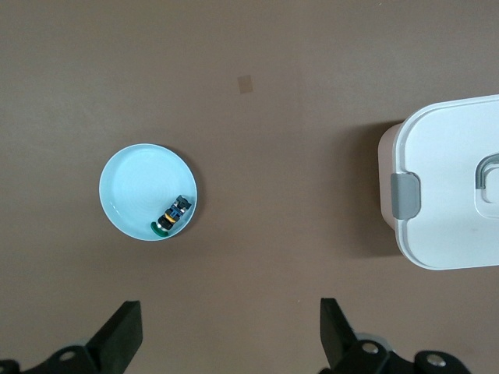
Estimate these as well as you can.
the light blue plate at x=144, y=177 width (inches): 7.2
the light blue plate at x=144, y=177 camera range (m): 0.572
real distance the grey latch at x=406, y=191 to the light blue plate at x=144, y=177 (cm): 44.6
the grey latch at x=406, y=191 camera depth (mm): 411
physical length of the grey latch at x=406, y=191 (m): 0.063
